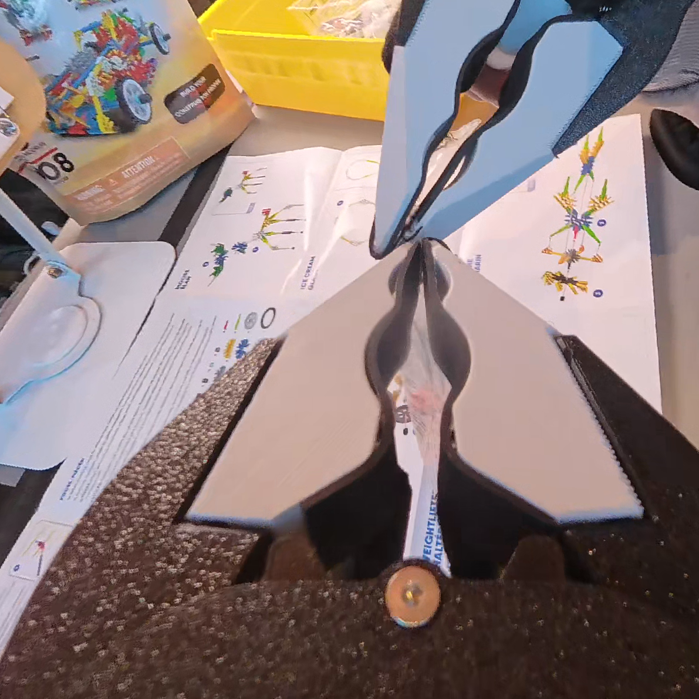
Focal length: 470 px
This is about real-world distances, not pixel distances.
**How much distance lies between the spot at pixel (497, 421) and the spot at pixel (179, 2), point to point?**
0.55m

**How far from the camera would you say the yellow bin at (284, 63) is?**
0.47m

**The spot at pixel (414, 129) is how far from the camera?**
0.14m

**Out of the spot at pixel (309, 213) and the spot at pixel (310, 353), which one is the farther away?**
the spot at pixel (309, 213)

